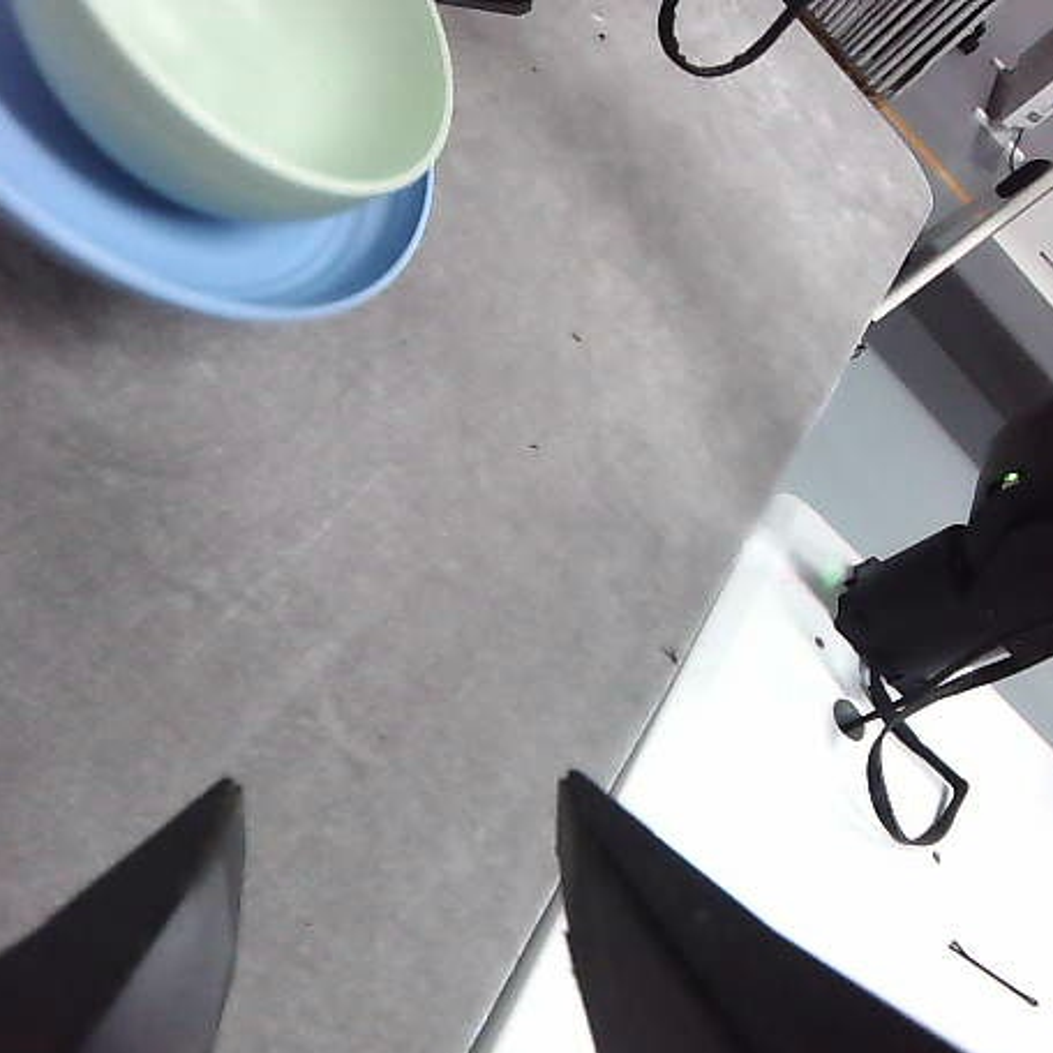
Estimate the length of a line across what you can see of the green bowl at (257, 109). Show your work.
Physical span: about 12.7 cm
Opposite edges: (68, 109), (451, 109)
Span in the image = 451 - 68 = 383 px
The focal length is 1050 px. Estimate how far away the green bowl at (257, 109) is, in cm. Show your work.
Depth = focal length * physical span / span in the image = 1050 * 12.7 / 383 = 34.8 cm
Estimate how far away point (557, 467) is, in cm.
45.7
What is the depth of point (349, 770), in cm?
34.0
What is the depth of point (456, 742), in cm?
36.7
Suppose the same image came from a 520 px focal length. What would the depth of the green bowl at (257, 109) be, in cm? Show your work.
Depth = focal length * physical span / span in the image = 520 * 12.7 / 383 = 17.2 cm
